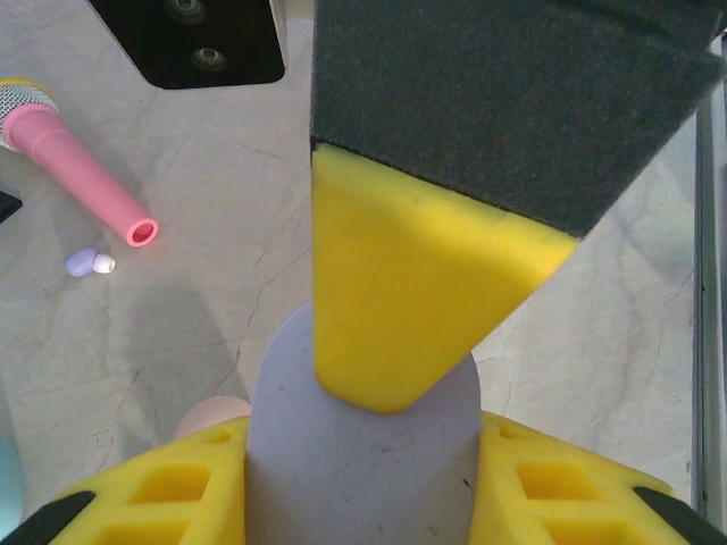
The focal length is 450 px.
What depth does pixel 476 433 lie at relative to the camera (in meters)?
0.072

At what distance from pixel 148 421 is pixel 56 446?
1.73 inches

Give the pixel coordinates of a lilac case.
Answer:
[364,454]

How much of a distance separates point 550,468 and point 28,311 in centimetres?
29.6

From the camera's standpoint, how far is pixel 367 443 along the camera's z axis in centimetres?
6.9

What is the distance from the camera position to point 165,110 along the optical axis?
0.373 m

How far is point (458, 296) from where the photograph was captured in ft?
0.184

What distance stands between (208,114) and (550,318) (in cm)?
30.7

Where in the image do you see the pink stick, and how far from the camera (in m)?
(80, 165), 0.292 m

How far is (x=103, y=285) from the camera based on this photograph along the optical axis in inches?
10.73

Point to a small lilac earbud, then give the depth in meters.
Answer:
(89, 263), 0.271 meters

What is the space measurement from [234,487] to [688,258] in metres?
0.334

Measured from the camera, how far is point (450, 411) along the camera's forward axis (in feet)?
0.235

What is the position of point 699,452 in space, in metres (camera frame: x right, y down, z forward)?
(0.173, 0.091, 0.224)

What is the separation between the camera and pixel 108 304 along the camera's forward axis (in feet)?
0.868

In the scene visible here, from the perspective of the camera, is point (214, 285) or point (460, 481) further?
point (214, 285)

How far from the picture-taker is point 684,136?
14.49 inches

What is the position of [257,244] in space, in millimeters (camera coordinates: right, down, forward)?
(-65, -19, 293)

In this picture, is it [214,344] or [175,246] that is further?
[175,246]

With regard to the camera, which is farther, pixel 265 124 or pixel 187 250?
pixel 265 124
